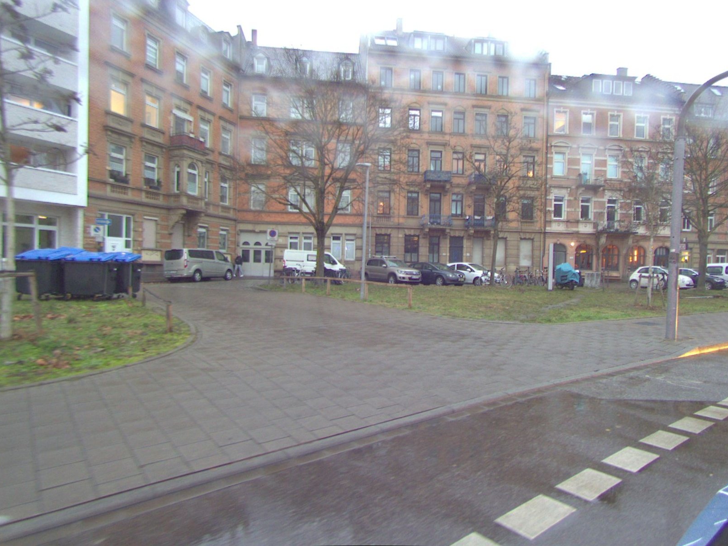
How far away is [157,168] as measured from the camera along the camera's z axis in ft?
95.7

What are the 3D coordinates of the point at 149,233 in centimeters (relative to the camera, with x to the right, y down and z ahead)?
(-1359, -246, 2892)

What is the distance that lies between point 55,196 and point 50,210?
1.51 meters

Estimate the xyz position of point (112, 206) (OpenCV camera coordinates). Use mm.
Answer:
(-14401, -3685, 26074)

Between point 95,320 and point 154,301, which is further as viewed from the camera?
point 154,301

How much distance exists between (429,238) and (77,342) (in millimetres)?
38168

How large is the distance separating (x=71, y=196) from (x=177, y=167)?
24.7 ft

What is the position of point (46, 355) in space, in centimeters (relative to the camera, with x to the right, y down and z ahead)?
(-432, 108, 623)

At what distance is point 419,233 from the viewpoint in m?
38.4

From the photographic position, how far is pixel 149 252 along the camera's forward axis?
2865cm

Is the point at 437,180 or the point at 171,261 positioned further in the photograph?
the point at 437,180

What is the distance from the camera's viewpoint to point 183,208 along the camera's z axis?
29.6 meters

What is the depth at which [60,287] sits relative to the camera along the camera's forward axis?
13792 mm

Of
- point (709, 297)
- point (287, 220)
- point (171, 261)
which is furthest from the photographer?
point (287, 220)

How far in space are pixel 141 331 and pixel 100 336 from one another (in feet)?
2.42

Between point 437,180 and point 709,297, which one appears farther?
point 437,180

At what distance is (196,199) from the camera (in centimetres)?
3077

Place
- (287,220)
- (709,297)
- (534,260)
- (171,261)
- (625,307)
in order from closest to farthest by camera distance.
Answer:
(625,307), (709,297), (171,261), (287,220), (534,260)

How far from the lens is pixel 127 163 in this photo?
88.6 ft

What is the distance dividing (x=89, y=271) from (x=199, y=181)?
61.1 ft

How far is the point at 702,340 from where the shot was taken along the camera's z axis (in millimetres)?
9378

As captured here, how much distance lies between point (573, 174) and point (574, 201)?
7.65 feet

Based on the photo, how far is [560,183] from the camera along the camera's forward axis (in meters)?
39.2
